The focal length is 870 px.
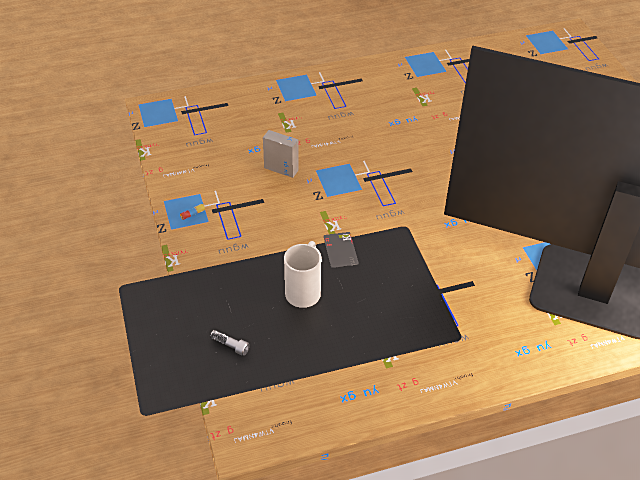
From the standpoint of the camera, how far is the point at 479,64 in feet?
4.48

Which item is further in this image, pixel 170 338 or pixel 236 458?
pixel 170 338

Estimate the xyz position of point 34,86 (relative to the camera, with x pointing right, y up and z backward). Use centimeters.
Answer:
(-109.0, 58.6, -332.3)

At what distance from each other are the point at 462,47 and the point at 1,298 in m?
1.54

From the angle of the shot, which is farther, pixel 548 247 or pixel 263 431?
pixel 548 247

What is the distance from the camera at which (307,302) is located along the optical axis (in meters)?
1.58

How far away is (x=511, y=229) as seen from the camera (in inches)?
62.51

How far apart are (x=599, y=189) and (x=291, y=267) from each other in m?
0.54

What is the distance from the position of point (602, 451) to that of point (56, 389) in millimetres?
1748

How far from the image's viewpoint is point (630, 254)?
5.004ft

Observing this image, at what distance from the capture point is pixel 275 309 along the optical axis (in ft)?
5.22

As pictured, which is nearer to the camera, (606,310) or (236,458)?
(236,458)

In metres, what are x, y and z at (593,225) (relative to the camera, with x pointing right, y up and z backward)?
(0.475, 0.025, -1.510)

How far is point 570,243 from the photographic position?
61.37 inches

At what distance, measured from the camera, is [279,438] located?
1.41m

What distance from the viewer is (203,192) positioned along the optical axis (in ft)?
5.88

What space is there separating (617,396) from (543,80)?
136.2 centimetres
